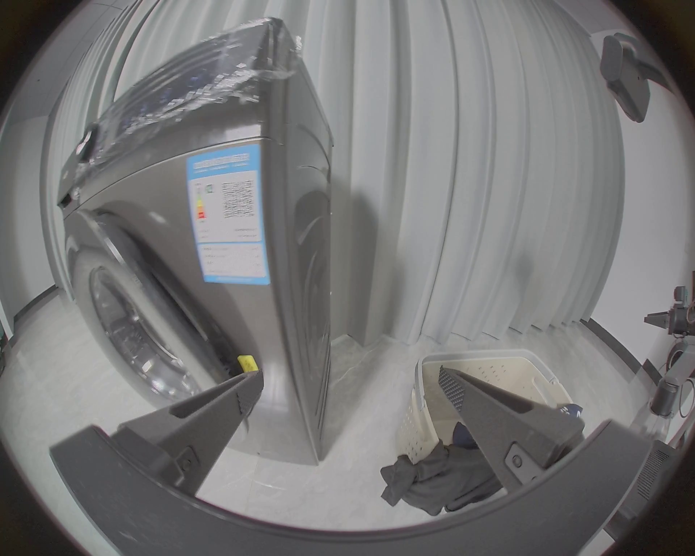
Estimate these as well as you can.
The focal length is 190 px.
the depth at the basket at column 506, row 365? 401 millimeters
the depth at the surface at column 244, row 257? 141 millimeters
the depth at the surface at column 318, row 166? 281 millimeters
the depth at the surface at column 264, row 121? 101 millimeters
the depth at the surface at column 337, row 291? 803 millimeters
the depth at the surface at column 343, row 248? 747 millimeters
